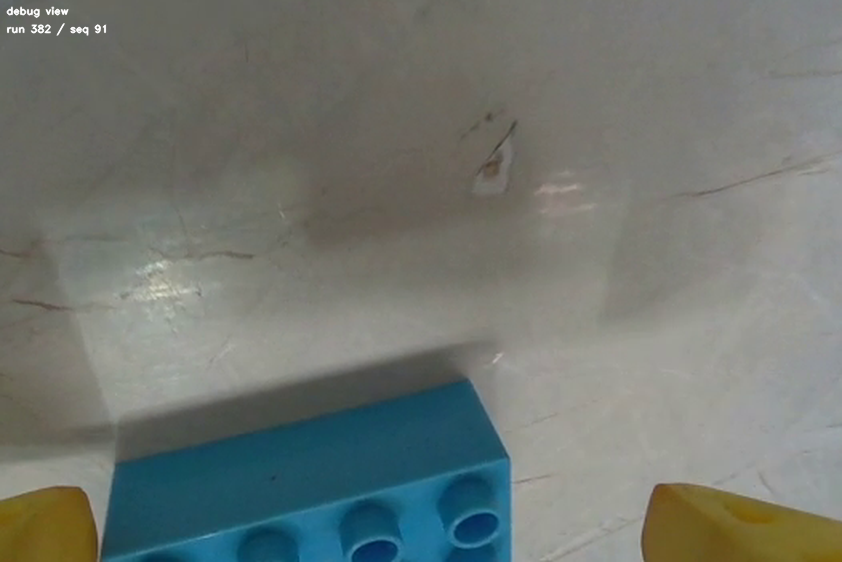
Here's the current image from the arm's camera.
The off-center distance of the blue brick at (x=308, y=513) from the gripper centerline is 0.9 centimeters left.
